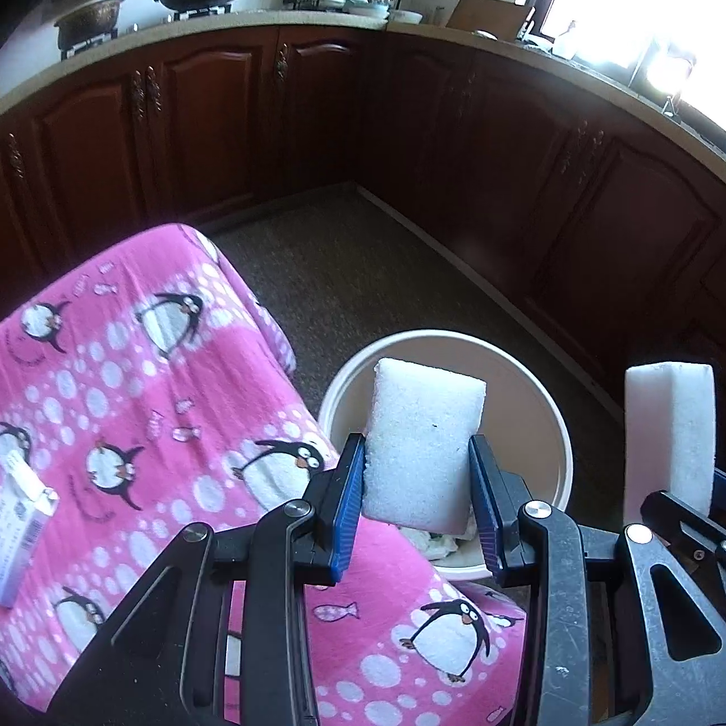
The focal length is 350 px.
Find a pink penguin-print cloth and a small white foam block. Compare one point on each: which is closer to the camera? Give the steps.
Pink penguin-print cloth: pixel (138, 382), depth: about 18.6 cm
Small white foam block: pixel (425, 410), depth: about 11.6 cm
Comparison: 11.6 < 18.6
Answer: small white foam block
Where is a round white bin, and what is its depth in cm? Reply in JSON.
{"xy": [525, 431], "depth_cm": 41.4}
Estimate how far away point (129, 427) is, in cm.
17.2
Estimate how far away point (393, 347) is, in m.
0.378
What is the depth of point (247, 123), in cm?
80.7
